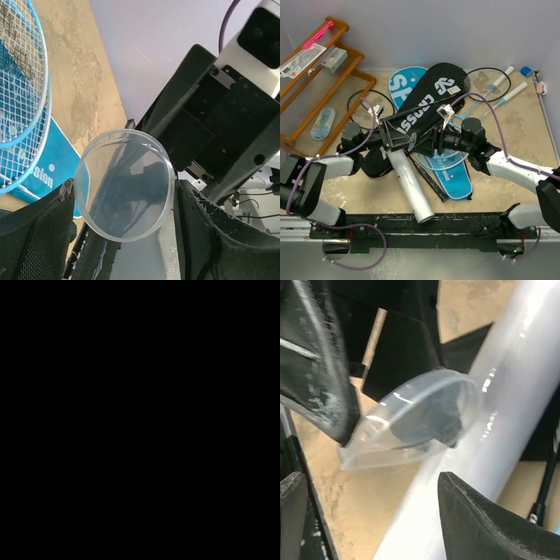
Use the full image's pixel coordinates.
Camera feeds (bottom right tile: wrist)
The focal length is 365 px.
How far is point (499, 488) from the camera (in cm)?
27.1
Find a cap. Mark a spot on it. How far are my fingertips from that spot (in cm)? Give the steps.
Where the fingertips would meet: at (372, 478), depth ≈ 15.0 cm
Cap: at (407, 419), depth ≈ 12.8 cm
Ahead = object depth − fingertip depth = 12.8 − 15.0 = -2.2 cm
Right of the fingertips ≈ 1.3 cm
Down from the fingertips ≈ -2.3 cm
Total distance = √(ahead² + right² + down²) = √((-2.2)² + 1.3² + (-2.3)²) = 3.4 cm
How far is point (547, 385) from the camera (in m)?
0.263
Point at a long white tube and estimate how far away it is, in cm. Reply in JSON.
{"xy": [484, 444], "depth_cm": 25.9}
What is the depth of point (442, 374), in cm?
13.1
